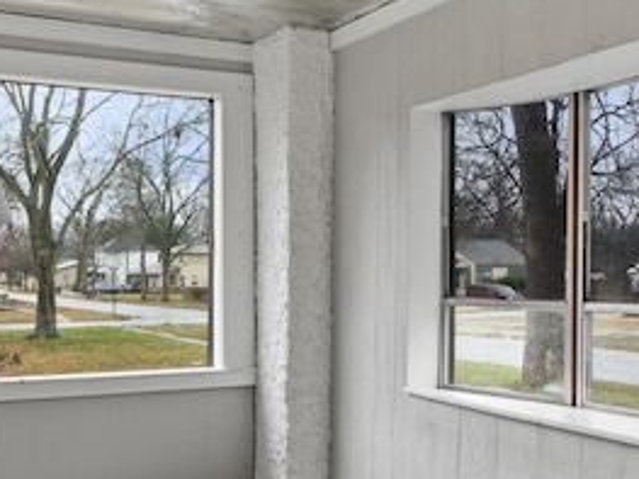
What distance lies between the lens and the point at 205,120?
5.10m

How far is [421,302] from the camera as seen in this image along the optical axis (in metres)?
4.15

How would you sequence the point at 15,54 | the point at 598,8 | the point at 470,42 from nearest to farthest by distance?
the point at 598,8
the point at 470,42
the point at 15,54

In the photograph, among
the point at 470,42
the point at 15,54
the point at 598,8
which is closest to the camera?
the point at 598,8

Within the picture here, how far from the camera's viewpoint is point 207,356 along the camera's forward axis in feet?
16.7

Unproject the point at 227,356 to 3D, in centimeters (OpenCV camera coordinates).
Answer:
(-55, 69, 504)

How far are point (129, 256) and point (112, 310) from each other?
32 centimetres

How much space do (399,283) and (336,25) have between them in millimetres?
1506

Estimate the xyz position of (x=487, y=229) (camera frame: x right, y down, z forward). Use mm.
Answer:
(784, -45, 4047)

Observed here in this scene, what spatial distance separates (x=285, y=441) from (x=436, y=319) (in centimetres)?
117

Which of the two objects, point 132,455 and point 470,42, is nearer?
point 470,42

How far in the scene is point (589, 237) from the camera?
358 cm

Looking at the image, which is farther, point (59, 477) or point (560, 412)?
point (59, 477)

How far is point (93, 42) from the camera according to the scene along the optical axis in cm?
465

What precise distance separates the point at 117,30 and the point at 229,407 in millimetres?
2239

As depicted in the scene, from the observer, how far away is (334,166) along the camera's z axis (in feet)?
15.8

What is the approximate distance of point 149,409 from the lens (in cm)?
482

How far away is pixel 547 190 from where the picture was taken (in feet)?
12.4

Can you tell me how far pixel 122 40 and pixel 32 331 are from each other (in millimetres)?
1677

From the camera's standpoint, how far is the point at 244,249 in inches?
199

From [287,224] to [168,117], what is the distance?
39.3 inches

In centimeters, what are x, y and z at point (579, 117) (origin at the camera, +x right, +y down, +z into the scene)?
(109, -51, 363)

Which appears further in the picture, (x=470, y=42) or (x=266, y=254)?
(x=266, y=254)
